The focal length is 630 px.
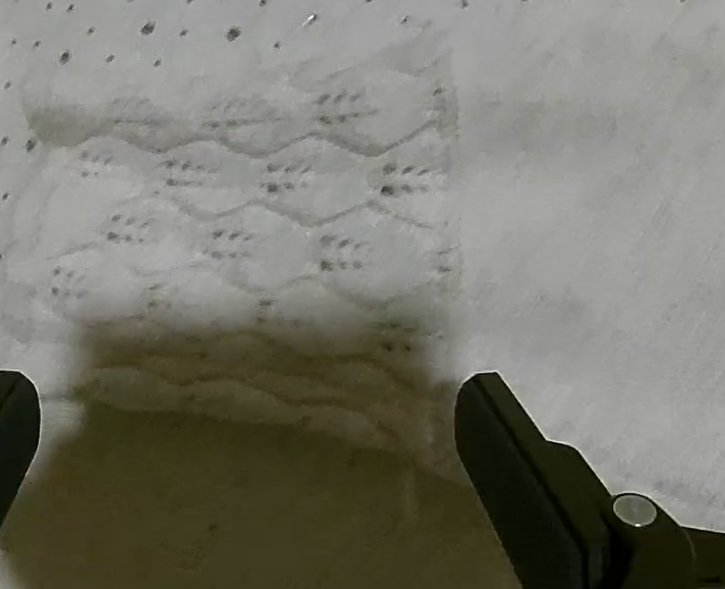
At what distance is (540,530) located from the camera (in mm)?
85

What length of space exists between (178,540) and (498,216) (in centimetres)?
11.1

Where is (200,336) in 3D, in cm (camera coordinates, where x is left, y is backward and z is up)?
(3.9, -14.9, -1.1)

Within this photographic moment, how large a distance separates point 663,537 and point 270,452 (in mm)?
95

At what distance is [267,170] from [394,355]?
2.11 inches

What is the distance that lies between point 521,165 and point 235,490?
3.99 inches

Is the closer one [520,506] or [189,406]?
[520,506]

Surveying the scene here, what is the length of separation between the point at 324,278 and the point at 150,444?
0.06 meters

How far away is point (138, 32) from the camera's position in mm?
159

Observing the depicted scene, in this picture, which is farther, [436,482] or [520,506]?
[436,482]

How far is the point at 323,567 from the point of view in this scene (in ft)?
0.46

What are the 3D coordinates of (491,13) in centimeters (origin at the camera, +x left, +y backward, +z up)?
(-3.4, -14.1, 6.7)

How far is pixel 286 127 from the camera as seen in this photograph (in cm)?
14.9

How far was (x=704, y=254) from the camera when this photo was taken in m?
0.13

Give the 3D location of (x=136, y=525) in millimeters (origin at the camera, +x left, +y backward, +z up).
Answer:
(57, -150, -62)

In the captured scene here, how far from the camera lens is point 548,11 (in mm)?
138

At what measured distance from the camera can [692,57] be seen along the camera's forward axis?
0.430 ft

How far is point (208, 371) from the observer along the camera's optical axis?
149 mm

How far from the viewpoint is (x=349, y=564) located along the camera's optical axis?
0.458 feet

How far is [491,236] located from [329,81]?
5.4 centimetres
